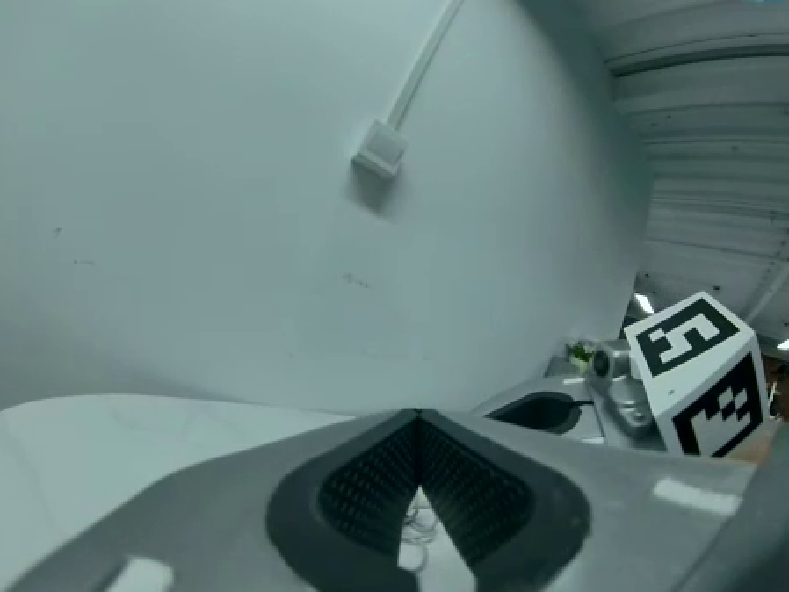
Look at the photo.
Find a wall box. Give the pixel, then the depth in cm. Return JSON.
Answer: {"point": [378, 155], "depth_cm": 46.1}
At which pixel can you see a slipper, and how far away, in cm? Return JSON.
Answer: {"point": null, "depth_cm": null}
